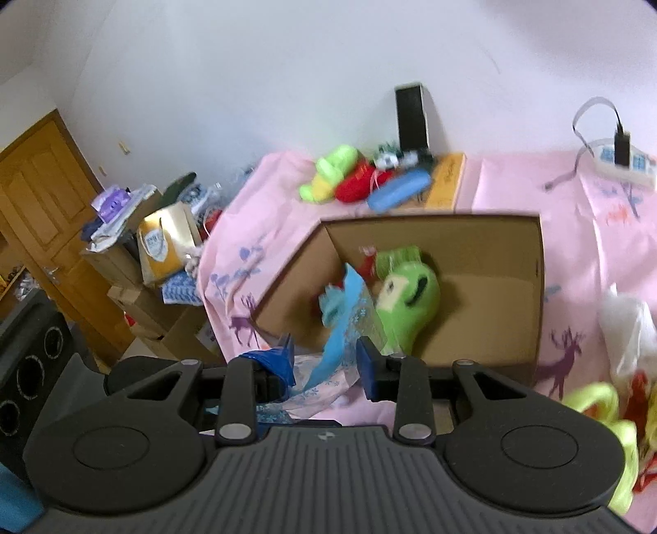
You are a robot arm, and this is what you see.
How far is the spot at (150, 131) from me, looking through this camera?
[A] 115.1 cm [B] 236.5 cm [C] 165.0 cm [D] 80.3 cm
A
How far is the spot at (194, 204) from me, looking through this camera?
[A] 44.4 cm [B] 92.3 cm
B
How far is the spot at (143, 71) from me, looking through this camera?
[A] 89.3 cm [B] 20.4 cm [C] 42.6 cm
A
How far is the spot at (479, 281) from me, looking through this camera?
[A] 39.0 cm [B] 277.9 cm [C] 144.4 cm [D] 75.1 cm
A
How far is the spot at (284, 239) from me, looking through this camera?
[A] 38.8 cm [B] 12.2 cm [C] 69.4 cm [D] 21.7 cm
C
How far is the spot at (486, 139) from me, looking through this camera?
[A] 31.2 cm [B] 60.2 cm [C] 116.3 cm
B
